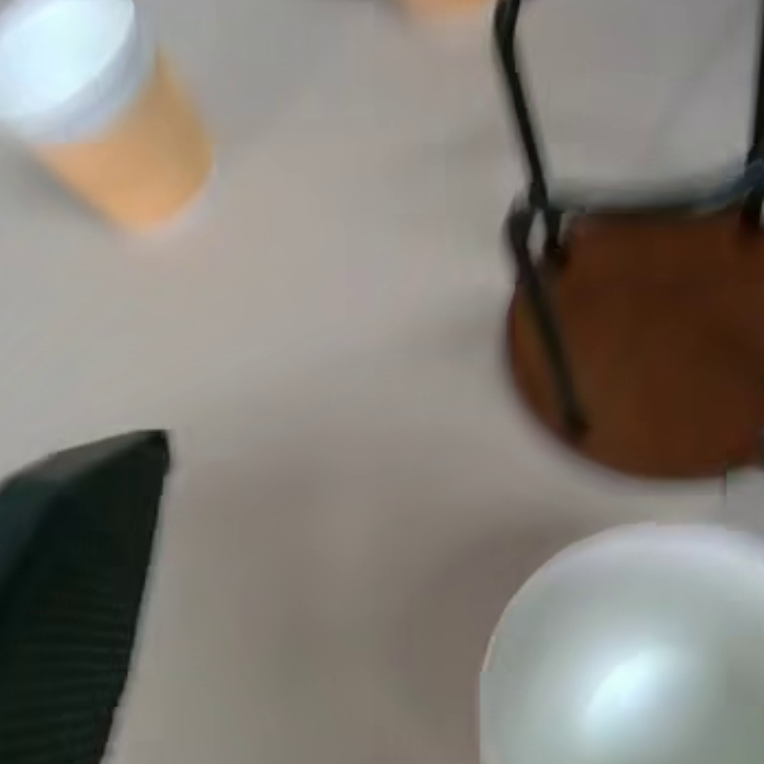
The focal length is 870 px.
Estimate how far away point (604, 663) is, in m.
0.217
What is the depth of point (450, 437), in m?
0.287
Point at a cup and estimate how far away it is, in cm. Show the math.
Pixel: (102, 135)
Opposite edges: (49, 166), (152, 35)
Size in the image = √((152 − 49)² + (166 − 35)²) = 167 px
Physical size ≈ 6.4 cm
Distance = focal length × physical size ÷ size in the image = 870 × 6.4 ÷ 167 = 33.3 cm
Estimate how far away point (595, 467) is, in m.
0.270
